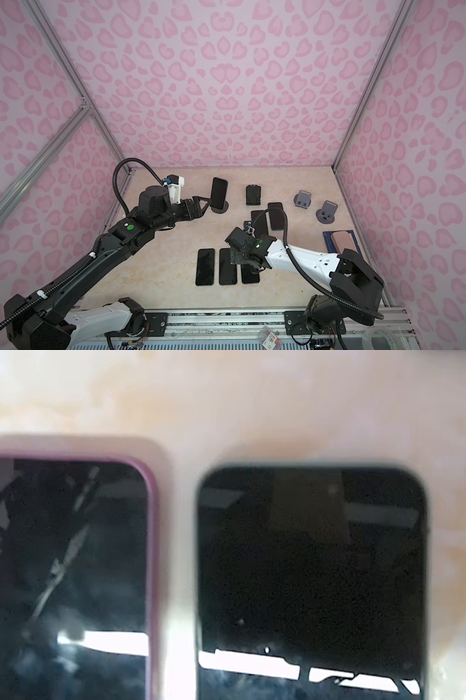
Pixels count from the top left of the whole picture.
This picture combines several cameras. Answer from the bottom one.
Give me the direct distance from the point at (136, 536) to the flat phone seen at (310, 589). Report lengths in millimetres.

58 millimetres.

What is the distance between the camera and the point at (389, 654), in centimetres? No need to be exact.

15 centimetres.

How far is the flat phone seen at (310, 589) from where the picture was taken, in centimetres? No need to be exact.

15 centimetres.

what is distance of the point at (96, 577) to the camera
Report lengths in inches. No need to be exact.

6 inches.

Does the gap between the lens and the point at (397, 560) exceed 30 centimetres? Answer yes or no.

No.

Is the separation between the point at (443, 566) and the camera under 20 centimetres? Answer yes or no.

Yes.

